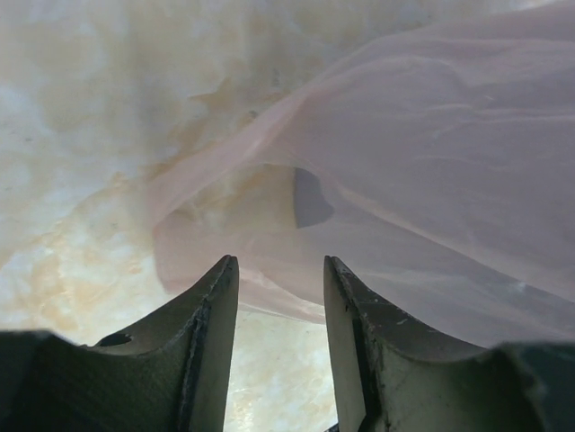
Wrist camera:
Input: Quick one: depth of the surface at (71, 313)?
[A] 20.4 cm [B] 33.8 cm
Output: [A] 20.4 cm
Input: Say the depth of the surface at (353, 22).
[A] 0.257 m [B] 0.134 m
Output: [A] 0.257 m
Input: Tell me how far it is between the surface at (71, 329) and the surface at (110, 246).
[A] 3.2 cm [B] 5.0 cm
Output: [B] 5.0 cm
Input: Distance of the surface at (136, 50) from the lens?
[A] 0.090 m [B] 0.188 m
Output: [B] 0.188 m
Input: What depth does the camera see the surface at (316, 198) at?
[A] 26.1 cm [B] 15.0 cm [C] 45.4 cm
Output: [A] 26.1 cm
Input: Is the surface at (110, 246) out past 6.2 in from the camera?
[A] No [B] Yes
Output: [B] Yes
